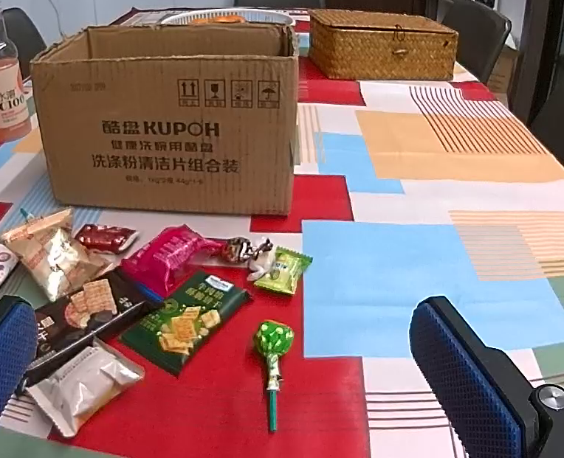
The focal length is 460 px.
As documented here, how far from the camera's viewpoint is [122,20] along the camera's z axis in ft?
3.869

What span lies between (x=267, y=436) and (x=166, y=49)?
1.301 ft

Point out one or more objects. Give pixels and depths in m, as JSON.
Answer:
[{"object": "dining table", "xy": [440, 247], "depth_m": 0.395}, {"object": "open cardboard box", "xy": [169, 127], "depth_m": 0.363}]

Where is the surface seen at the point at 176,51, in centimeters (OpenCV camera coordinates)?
(-11.3, -19.1, 45.8)

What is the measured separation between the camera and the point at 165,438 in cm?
24.2

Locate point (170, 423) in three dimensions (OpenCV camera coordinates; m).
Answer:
(-0.063, 0.119, 0.251)

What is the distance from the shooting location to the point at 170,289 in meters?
0.334

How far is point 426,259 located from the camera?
15.07 inches

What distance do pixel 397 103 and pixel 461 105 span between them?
112 mm

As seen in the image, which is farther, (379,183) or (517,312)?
(379,183)

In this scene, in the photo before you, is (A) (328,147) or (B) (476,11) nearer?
(A) (328,147)

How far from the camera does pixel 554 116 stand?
670 mm

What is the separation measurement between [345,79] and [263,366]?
577mm

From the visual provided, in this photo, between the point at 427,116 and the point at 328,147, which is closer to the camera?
the point at 328,147

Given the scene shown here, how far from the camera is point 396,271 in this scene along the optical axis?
0.370 m

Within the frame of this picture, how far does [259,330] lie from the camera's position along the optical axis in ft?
0.953

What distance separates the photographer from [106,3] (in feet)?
6.445

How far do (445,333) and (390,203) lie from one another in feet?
1.182
